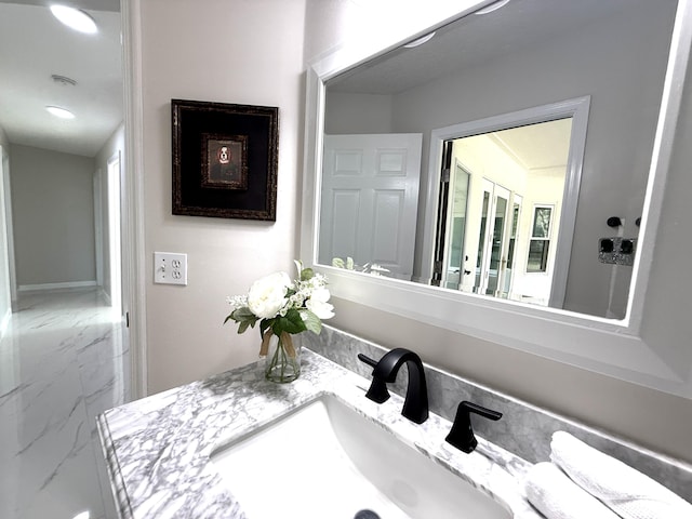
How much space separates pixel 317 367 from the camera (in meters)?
0.85

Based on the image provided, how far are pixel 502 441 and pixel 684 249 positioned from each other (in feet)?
1.47

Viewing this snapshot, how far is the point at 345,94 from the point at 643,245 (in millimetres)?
850

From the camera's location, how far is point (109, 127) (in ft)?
11.2

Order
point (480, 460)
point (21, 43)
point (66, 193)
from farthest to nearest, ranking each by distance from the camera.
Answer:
1. point (66, 193)
2. point (21, 43)
3. point (480, 460)

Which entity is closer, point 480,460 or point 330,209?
point 480,460

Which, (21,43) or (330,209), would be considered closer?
(330,209)

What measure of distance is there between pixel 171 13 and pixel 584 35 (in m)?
1.16

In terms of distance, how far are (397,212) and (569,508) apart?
2.27 ft

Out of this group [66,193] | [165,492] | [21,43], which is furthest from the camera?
[66,193]

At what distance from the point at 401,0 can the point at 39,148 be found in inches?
252

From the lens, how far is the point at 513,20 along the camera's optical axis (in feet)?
1.94

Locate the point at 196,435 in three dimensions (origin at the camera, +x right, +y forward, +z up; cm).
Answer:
(-30, 56, -35)

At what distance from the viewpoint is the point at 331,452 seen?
27.4 inches

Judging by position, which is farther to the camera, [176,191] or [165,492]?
[176,191]

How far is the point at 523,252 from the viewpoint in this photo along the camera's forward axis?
23.3 inches

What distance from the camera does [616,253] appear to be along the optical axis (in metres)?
0.48

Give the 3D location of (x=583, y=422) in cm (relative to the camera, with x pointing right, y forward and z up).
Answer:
(42, 49, -29)

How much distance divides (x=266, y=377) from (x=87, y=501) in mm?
1322

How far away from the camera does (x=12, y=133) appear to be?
380cm

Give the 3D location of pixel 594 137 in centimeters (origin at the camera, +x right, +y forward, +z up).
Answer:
(45, 50, 22)

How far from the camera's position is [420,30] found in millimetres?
700

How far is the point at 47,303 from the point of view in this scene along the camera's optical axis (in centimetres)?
408
